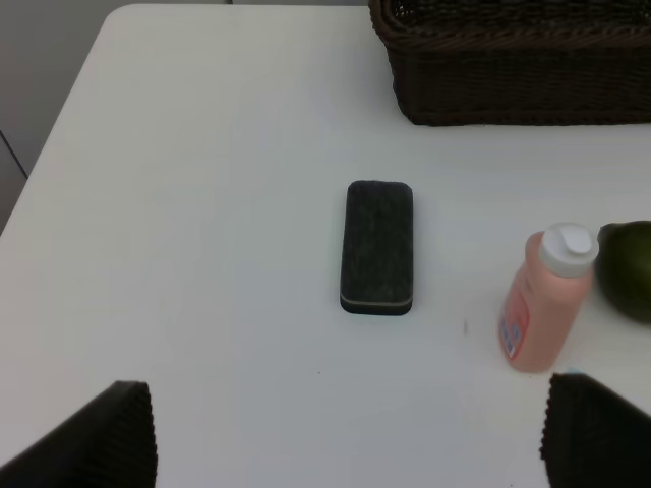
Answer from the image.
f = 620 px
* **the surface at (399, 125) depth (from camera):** 45.9 centimeters.
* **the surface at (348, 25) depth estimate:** 53.3 centimeters.
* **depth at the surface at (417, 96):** 43.8 centimeters.
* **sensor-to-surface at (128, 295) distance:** 38.0 centimeters.
